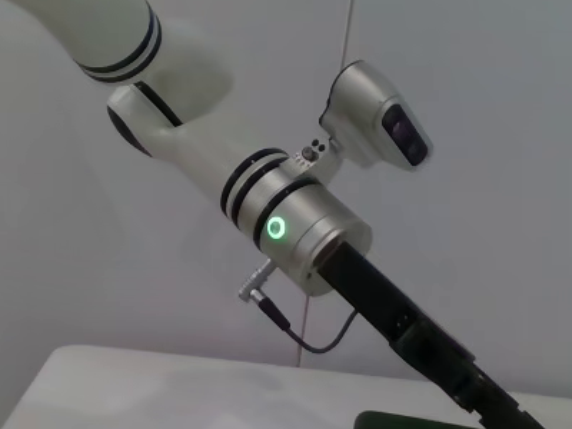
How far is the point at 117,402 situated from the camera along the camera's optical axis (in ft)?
2.121

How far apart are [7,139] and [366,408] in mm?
387

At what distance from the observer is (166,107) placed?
542mm

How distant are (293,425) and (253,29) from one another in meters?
0.342

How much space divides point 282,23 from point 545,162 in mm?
275

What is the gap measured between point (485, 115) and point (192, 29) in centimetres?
27.6

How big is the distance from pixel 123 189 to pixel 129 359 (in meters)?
0.152

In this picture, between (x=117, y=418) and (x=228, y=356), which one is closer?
(x=117, y=418)

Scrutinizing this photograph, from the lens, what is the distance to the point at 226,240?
79.4cm

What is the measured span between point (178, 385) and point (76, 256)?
0.540 feet

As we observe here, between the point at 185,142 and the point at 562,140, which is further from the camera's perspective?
the point at 562,140

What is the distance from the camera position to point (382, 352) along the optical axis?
2.714ft

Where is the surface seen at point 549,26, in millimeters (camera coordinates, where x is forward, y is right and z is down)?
(788, 237, -169)

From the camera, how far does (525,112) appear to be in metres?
0.801

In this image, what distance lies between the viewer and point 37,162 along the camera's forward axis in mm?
765

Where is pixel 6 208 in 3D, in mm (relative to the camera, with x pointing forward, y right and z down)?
(770, -248, -6)

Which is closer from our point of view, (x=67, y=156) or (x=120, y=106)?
(x=120, y=106)

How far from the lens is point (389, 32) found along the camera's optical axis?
77.6cm

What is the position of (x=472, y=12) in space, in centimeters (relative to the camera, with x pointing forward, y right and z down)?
(78.0, 16.6, -18.0)

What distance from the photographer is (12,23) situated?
0.744m

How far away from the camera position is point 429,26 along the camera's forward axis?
2.554ft
